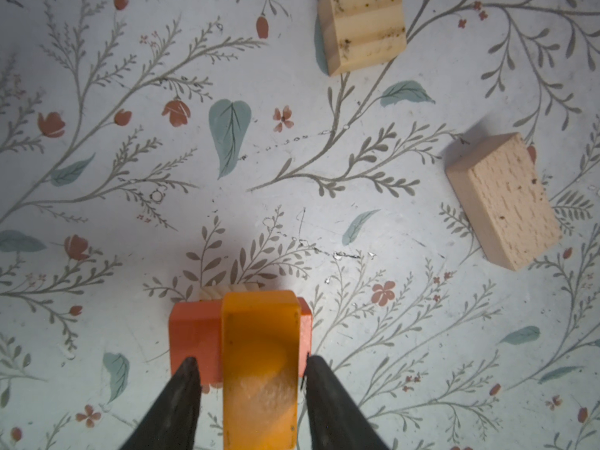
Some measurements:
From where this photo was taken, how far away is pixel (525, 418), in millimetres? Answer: Close to 195 millimetres.
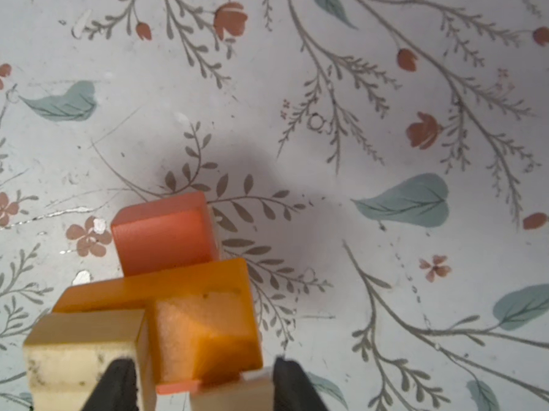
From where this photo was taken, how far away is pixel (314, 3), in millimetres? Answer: Close to 138 millimetres.
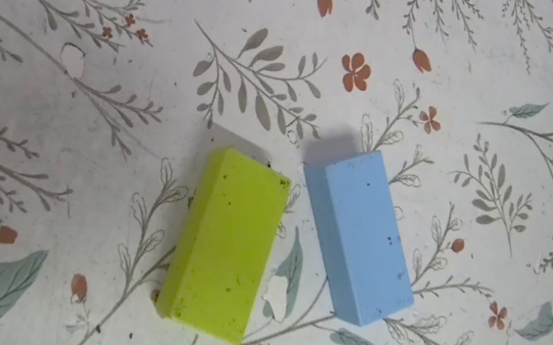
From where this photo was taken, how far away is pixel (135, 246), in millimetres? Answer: Close to 170 millimetres.
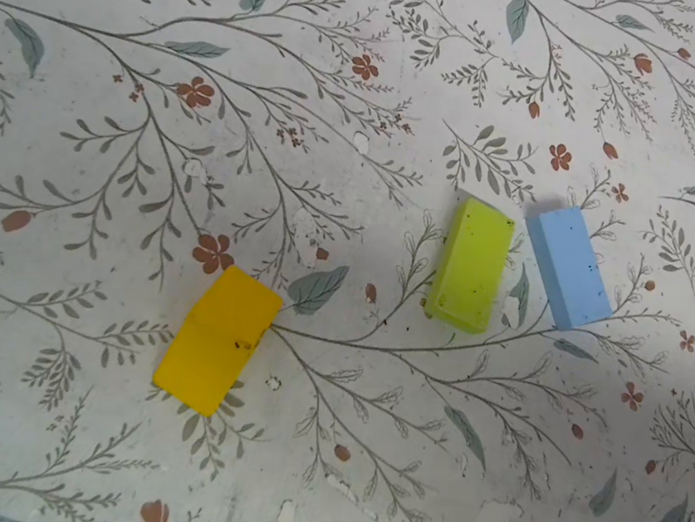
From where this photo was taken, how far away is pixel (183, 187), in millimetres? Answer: Close to 271 millimetres.
